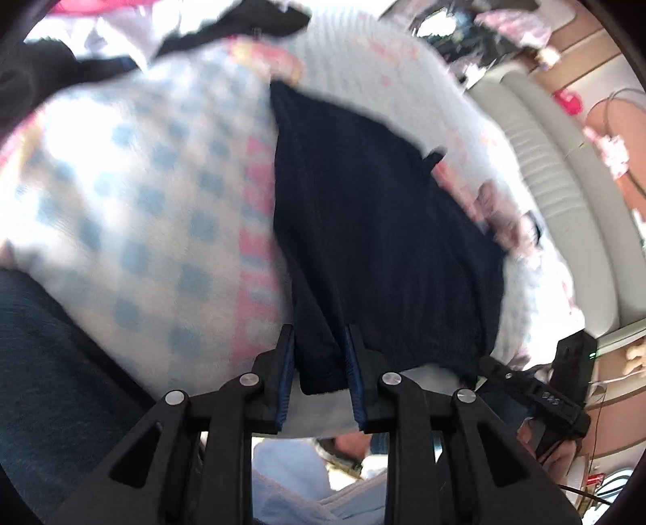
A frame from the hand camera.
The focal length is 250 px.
Operator: Point to a checked blanket.
Robot: <133, 210>
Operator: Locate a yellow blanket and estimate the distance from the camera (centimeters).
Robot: not found
Operator: Can you see whether the spot at <477, 174> or the spot at <494, 274> is farther from the camera?
Robot: the spot at <477, 174>
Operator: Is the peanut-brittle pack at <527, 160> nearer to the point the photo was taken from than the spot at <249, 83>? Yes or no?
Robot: peanut-brittle pack not visible
Operator: Depth of the spot at <200, 360> from the viewer?
Robot: ~10.2 cm
